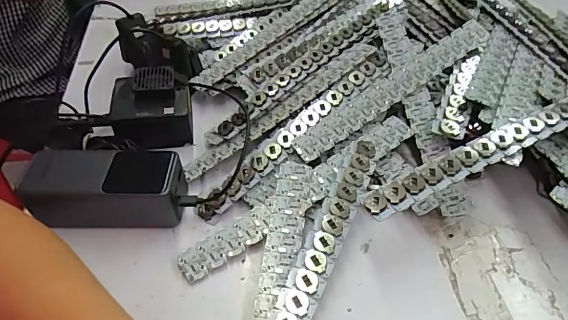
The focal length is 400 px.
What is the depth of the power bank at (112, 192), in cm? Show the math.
Edge pixels: (15, 189), (187, 189)
Physical span ≈ 15.5 cm
Span in pixels = 187 - 15 = 172 px
Depth = focal length × physical span / span in pixels = 400 × 15.5 / 172 = 36.0 cm
